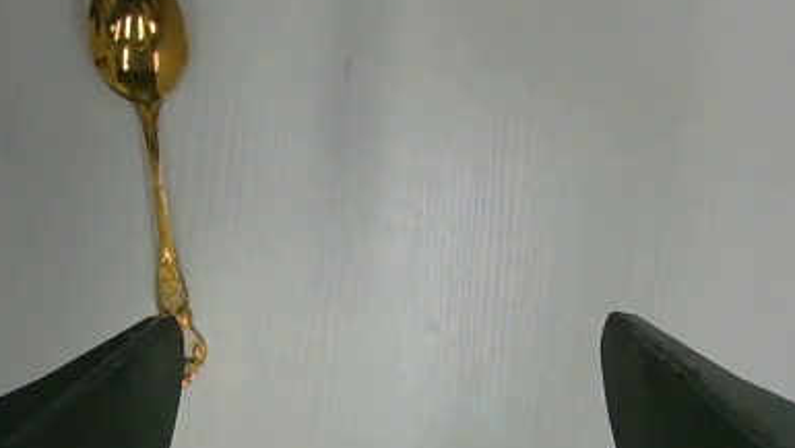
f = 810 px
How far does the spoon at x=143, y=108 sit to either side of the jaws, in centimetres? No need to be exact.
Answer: Approximately 9 cm to the left.
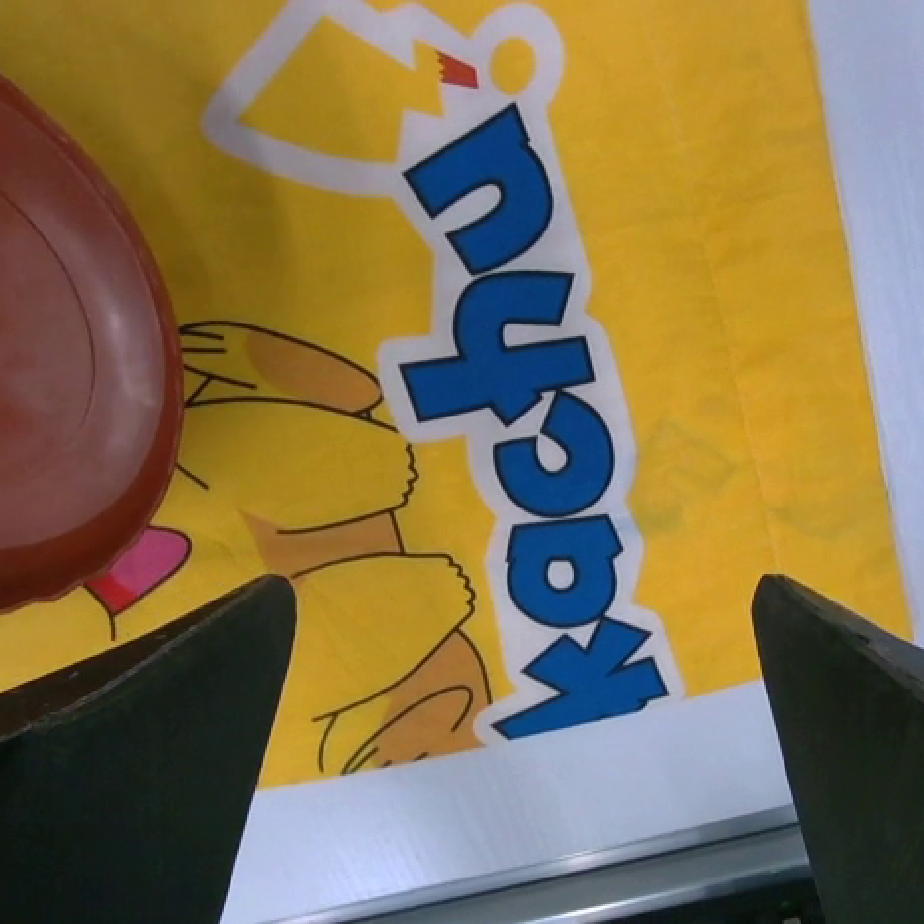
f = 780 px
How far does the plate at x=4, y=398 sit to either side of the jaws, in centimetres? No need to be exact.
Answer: Approximately 17 cm to the left.
